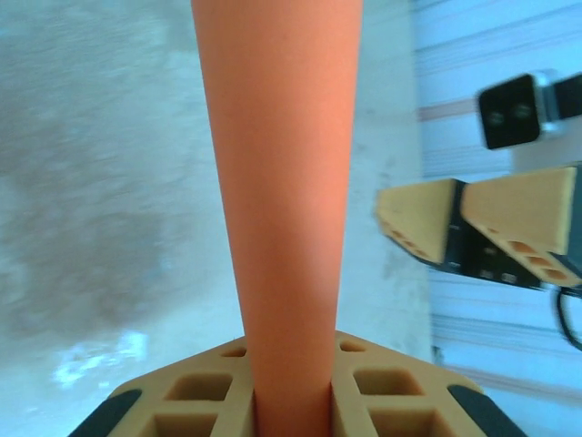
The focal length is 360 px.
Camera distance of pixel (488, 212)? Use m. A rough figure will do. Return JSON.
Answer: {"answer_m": 0.15}
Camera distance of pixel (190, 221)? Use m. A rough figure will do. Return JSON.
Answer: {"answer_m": 0.22}
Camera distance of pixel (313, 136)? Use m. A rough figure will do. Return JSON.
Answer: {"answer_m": 0.05}
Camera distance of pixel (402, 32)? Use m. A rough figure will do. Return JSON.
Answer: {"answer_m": 0.57}
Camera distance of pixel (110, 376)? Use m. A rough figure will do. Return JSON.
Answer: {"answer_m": 0.17}
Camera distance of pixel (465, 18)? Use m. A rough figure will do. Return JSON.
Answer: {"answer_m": 0.61}
